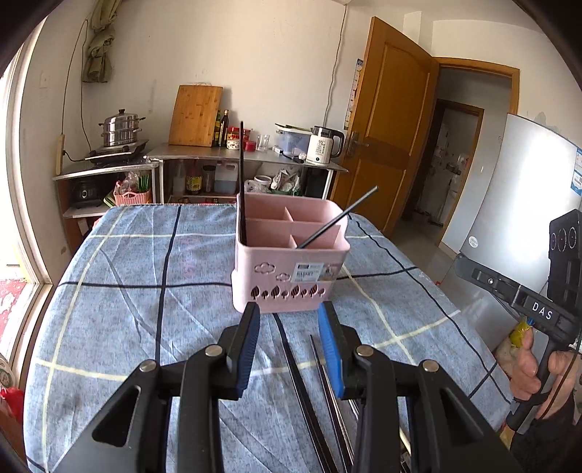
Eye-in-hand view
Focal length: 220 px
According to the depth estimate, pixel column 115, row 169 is 32.9 inches from the camera.
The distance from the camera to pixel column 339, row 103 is 58.1 inches.
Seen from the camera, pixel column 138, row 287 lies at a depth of 11.2 inches.
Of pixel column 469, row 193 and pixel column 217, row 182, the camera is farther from pixel column 469, row 193.
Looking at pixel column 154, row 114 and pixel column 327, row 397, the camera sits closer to pixel column 327, row 397.
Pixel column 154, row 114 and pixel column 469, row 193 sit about 128.2 inches from each other.
